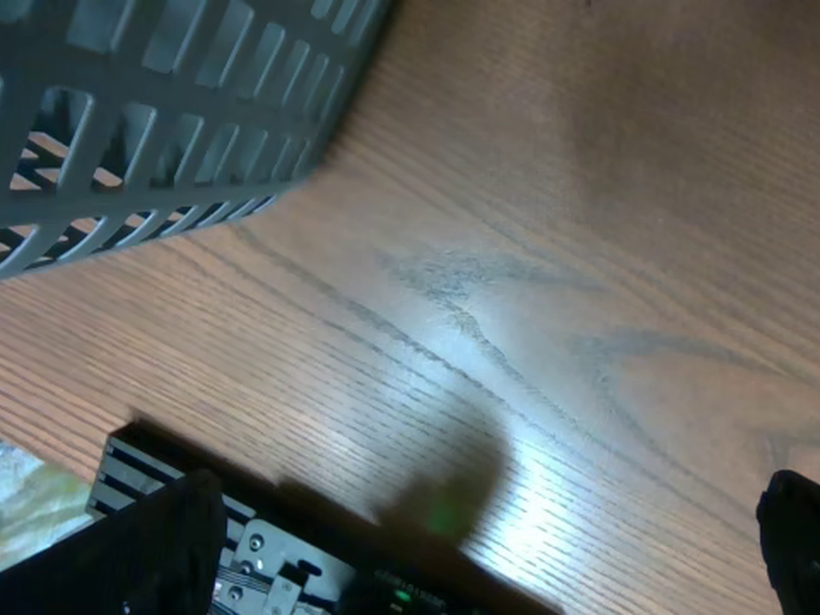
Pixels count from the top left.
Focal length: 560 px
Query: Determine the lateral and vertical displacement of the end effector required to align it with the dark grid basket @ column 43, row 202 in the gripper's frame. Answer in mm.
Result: left: 112 mm; up: 35 mm
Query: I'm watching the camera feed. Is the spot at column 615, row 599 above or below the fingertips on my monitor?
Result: below
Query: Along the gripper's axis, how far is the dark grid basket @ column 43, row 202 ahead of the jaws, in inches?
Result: 2.7 in
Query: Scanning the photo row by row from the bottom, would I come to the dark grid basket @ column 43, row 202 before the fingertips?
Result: no
